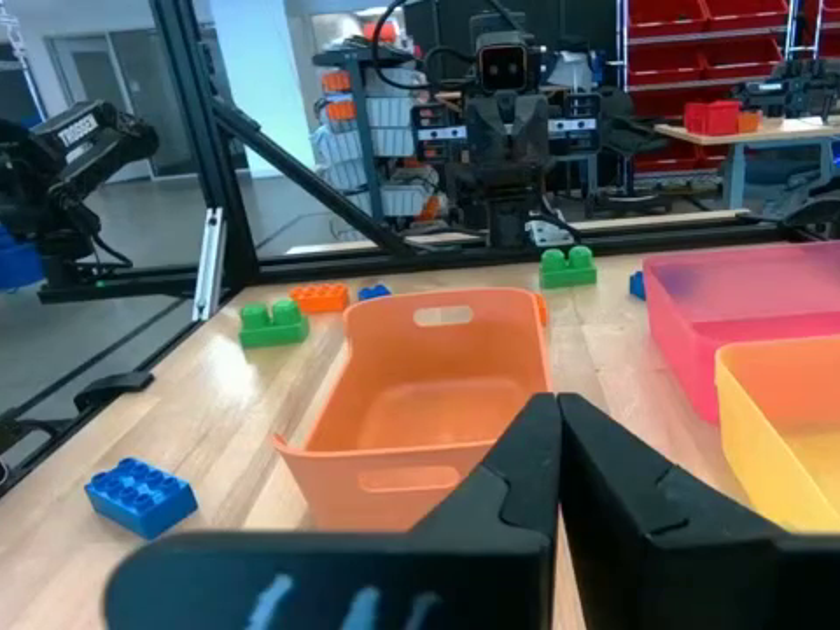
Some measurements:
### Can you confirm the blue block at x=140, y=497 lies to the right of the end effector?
no

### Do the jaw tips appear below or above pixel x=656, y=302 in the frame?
below

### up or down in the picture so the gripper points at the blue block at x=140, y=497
down

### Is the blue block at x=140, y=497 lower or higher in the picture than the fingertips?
lower

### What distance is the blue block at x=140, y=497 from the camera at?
33.6 cm

